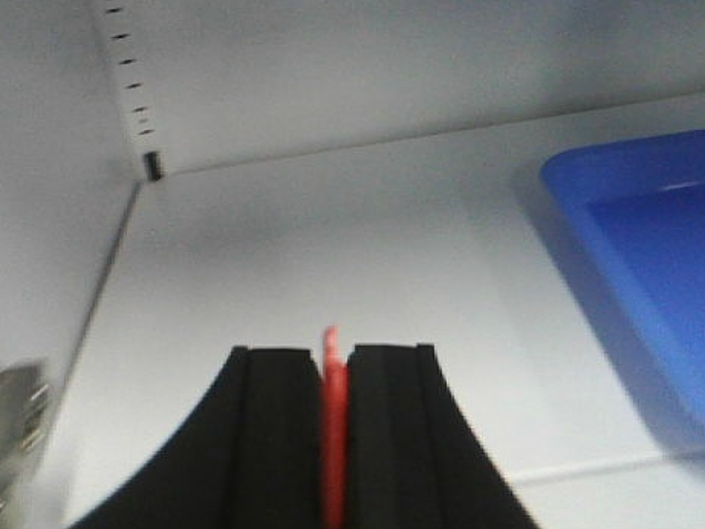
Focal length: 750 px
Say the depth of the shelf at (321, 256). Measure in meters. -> 0.489 meters
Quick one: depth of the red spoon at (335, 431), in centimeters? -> 9.5 centimeters
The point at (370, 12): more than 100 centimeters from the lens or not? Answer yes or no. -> no
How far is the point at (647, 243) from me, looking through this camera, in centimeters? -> 44.4 centimeters
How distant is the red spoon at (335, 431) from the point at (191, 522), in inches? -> 1.0 inches
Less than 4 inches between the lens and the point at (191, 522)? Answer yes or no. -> yes
